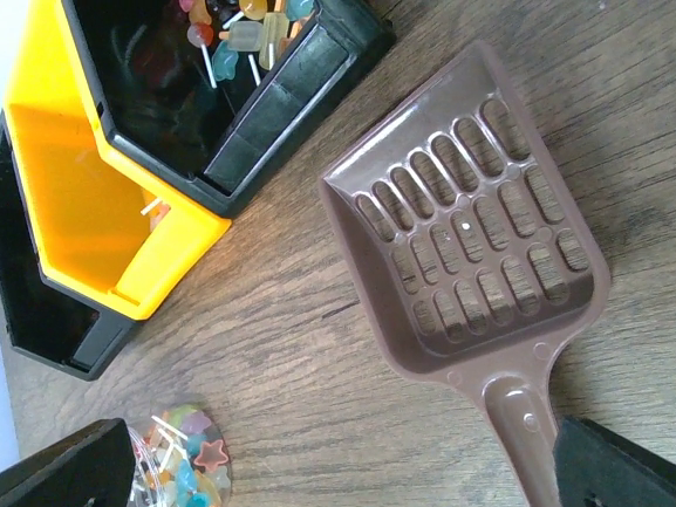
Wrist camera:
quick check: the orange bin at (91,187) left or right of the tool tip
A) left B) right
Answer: A
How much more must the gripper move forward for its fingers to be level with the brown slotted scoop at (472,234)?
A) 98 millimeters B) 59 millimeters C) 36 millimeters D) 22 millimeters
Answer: A
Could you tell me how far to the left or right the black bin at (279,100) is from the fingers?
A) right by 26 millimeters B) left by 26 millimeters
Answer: B
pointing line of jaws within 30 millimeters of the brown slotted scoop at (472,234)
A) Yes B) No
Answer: B
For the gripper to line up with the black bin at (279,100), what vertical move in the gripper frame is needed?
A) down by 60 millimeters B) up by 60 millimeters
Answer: B
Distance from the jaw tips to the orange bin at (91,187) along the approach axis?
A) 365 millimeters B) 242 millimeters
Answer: B
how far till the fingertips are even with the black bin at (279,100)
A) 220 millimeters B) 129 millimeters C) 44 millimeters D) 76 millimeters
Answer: B
